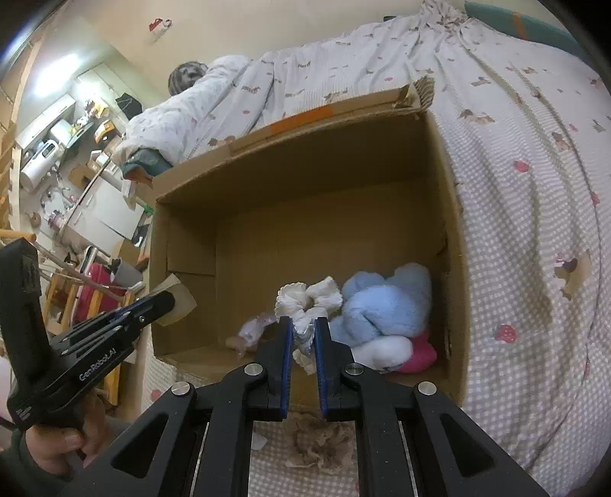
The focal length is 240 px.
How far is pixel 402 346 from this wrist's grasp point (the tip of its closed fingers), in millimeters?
68

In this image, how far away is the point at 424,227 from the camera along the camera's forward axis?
19.9 cm

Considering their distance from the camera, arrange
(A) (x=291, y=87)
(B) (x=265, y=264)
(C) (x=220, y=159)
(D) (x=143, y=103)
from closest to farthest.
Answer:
(B) (x=265, y=264)
(C) (x=220, y=159)
(A) (x=291, y=87)
(D) (x=143, y=103)

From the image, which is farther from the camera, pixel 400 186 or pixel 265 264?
pixel 265 264

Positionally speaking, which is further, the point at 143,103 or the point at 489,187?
the point at 143,103

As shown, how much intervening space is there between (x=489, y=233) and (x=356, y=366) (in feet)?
0.70

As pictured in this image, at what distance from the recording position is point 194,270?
10.96 inches

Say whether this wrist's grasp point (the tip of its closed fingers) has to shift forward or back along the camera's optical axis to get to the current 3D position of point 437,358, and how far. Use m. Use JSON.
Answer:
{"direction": "forward", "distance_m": 0.033}

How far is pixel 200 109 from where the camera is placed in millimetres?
620

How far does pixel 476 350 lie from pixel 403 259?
0.360ft

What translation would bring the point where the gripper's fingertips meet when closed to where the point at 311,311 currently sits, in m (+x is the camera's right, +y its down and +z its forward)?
(0.003, -0.010, 0.002)

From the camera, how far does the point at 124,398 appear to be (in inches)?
42.70

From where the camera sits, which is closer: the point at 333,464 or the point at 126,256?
the point at 333,464

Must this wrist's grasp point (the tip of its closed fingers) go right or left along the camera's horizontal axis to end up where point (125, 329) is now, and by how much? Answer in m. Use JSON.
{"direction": "left", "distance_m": 0.120}

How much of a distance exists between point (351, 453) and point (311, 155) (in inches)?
10.03

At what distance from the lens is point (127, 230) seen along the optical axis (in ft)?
6.96

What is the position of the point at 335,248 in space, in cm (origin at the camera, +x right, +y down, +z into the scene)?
(3.3, -1.7, 23.7)

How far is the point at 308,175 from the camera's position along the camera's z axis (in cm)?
20.9

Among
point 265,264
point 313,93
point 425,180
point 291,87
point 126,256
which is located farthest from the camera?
point 126,256

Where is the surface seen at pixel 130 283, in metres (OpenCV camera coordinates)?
(-1.395, 0.144, 1.511)

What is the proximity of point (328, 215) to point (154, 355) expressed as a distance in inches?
9.76

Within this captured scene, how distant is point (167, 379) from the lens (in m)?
0.30

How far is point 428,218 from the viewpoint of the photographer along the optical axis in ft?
0.65

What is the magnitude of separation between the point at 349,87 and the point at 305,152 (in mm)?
450

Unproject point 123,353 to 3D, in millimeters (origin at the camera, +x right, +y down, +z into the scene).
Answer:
(-112, 55, 107)

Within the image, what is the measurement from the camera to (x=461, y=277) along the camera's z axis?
107 millimetres

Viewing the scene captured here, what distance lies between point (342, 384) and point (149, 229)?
2.57 m
